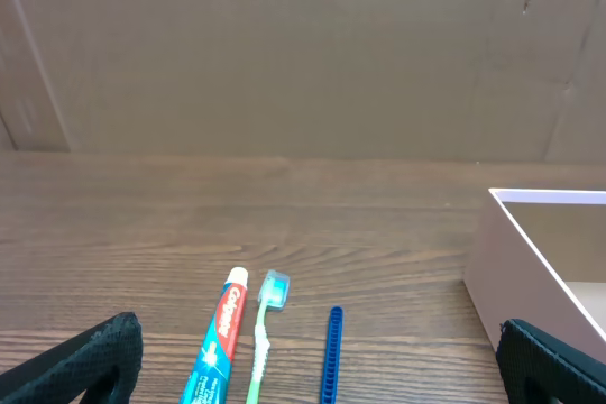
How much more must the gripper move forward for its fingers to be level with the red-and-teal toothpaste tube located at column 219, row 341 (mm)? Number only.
129
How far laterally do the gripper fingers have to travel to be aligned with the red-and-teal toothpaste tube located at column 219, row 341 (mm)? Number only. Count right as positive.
-78
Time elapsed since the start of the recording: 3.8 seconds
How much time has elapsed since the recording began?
A total of 3.8 seconds has elapsed since the recording began.
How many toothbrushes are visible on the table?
One toothbrush
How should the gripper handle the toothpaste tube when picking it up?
It should grasp the tube gently around its body to avoid squeezing out the contents.
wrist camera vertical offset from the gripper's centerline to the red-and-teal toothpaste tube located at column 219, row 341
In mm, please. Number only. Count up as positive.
-142
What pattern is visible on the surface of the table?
Wood grain
